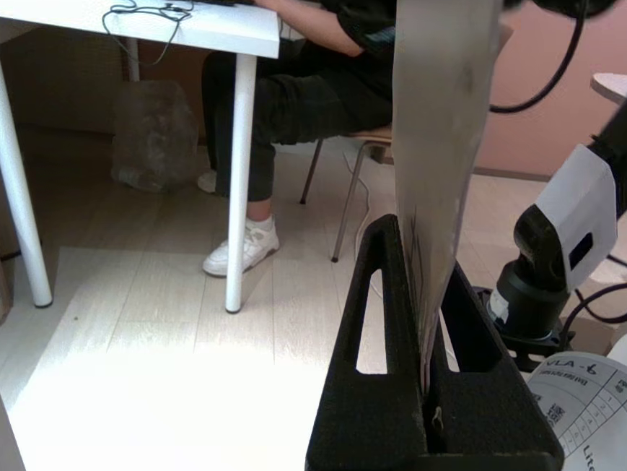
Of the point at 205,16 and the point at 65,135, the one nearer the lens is the point at 205,16.
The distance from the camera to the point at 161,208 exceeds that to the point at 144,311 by 0.4 m.
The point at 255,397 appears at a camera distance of 1.1 m.
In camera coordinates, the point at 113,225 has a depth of 1.6 m.
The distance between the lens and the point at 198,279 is 1.4 m.
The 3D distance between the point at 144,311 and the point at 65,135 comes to 1.2 m.
